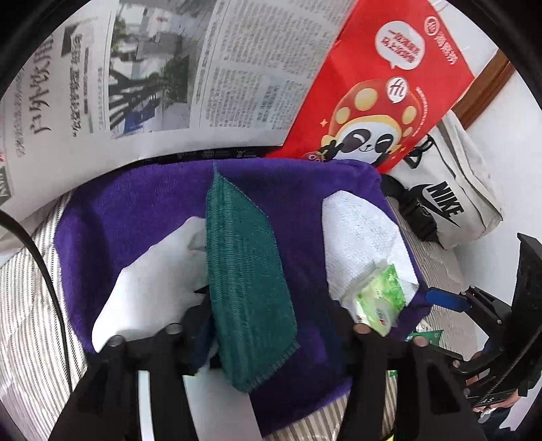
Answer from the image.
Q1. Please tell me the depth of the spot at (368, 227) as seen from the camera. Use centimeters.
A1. Approx. 22 cm.

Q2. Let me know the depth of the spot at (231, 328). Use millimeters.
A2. Approx. 82 mm.

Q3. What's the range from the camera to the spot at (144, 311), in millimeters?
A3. Approx. 76 mm.

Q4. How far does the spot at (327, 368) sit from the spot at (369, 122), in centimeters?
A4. Approx. 25 cm.

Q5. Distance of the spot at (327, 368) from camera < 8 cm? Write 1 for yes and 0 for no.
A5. 0

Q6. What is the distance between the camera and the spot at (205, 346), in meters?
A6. Approx. 0.08 m.

